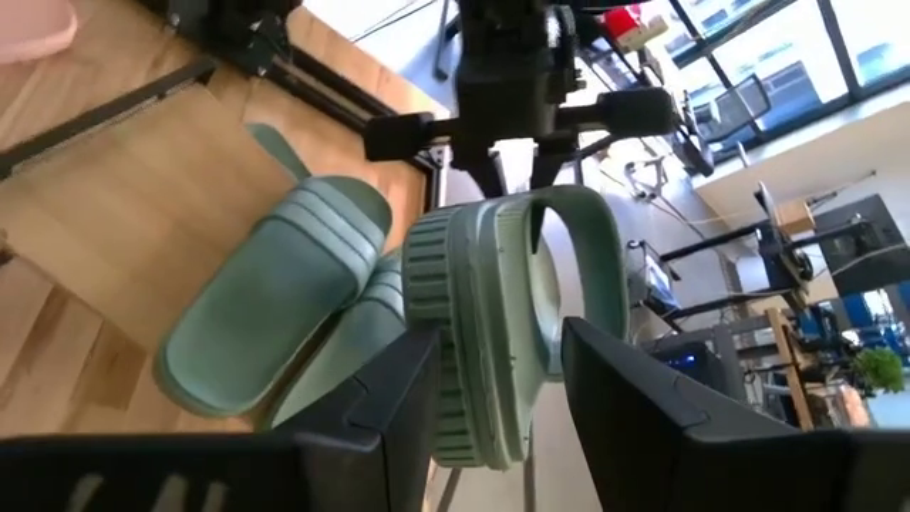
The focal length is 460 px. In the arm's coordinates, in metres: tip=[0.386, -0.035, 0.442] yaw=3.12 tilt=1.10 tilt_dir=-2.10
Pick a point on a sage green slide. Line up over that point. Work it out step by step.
Sage green slide: at (491, 327)
Spot straight below the gripper: (494, 340)
Gap right in the picture ≈ -0.001 m
Gap up in the picture ≈ 0.003 m
Picture right, in the arm's axes = (cos(yaw), sin(yaw)) = (cos(3.12), sin(3.12)) = (-1.000, 0.022)
Picture up, in the arm's axes = (-sin(yaw), cos(yaw)) = (-0.022, -1.000)
Move = gap right × picture right + gap up × picture up = -0.001 × (-1.000, 0.022) + 0.003 × (-0.022, -1.000) = (0.001, -0.003) m
New position = tip + move = (0.386, -0.035) + (0.001, -0.003) = (0.387, -0.038) m
Distance to move = √(0.001² + (-0.003)²) = 0.003 m
Lined up to begin with (within 0.02 m)? 0.003 < 0.02, so yes
